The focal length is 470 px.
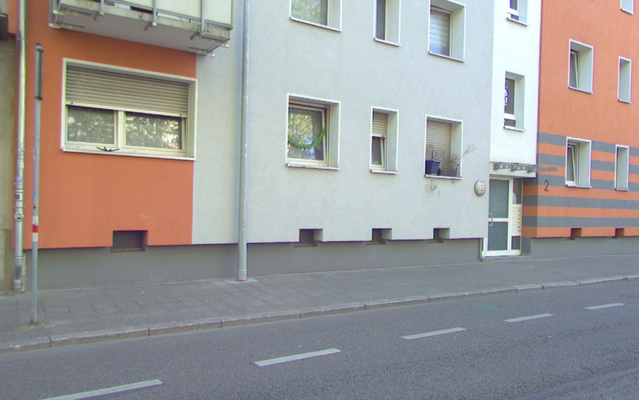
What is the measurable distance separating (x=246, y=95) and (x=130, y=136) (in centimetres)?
220

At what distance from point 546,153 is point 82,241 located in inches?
493

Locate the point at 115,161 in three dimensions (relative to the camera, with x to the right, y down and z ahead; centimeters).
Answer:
(-328, -59, 728)

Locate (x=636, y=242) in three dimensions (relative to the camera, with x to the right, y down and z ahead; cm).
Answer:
(1094, 141, 1775)

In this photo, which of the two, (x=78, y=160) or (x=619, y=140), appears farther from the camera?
(x=619, y=140)

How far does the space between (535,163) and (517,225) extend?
77.4 inches

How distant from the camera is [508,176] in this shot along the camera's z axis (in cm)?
1401

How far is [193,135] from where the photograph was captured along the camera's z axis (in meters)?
8.06

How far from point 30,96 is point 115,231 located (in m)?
2.38

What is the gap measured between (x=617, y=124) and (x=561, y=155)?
10.9 ft

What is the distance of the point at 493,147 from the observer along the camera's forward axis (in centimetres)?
1296

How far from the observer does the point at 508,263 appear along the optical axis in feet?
39.7

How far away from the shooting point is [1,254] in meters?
6.55

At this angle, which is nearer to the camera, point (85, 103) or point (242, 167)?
point (85, 103)

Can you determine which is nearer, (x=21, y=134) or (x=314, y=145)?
(x=21, y=134)

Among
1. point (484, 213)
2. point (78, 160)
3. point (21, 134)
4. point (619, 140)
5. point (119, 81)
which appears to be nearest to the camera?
point (21, 134)

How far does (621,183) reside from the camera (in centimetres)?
1677

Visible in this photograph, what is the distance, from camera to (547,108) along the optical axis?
14.2 metres

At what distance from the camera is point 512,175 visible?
46.8 ft

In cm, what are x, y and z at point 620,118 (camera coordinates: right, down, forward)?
(966, -253, 1655)

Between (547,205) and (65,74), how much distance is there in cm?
1289

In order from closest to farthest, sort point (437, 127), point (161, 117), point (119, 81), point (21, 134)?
point (21, 134) → point (119, 81) → point (161, 117) → point (437, 127)

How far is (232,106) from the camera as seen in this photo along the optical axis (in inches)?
333
